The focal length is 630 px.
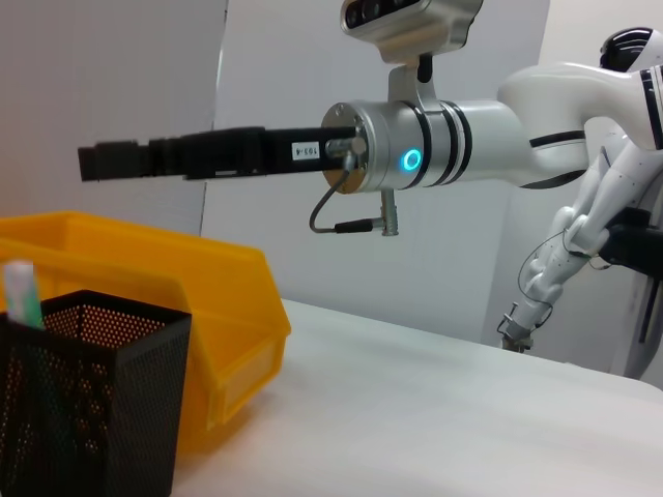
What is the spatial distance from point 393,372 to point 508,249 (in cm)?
195.0

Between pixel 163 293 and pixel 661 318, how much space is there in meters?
1.818

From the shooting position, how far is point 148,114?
2.415 feet

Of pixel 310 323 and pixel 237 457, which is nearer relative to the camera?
pixel 237 457

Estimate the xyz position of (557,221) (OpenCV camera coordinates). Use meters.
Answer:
(0.802, -0.104, 2.182)

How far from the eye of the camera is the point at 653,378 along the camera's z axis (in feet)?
6.141

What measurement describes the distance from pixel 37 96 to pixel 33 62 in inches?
1.30

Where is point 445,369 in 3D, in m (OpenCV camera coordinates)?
(0.126, 0.123, 0.656)

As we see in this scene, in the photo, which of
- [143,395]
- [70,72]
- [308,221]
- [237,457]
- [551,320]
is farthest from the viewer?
[551,320]

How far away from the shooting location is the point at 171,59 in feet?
2.408

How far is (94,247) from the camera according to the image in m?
0.536

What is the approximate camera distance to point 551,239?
1.992m

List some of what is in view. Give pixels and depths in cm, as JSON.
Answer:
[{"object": "holder", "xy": [89, 399], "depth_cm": 29.4}]

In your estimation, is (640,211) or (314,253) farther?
(640,211)

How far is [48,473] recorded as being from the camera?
30.6 centimetres

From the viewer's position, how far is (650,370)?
1.878 meters

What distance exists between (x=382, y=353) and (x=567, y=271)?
136.8cm

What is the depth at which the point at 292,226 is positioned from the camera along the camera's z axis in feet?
2.774
